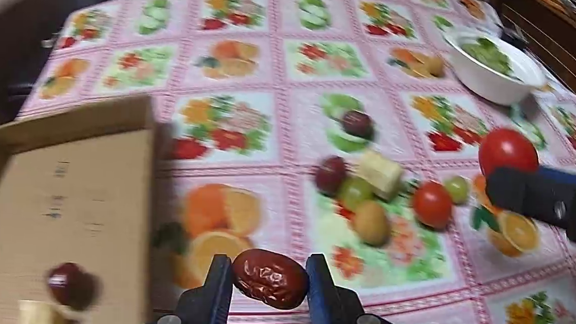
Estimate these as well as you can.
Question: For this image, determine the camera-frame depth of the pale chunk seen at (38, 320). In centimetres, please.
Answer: Roughly 13.7 centimetres.

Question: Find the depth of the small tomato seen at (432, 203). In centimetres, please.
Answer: Maybe 19.8 centimetres.

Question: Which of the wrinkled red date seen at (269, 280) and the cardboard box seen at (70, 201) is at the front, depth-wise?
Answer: Pretty sure it's the wrinkled red date.

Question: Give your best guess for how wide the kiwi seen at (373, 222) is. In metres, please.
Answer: I'd say 0.024 metres.

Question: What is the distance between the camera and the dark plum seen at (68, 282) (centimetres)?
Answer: It's 16.1 centimetres away.

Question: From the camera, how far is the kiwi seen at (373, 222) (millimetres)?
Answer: Estimated at 197 millimetres.

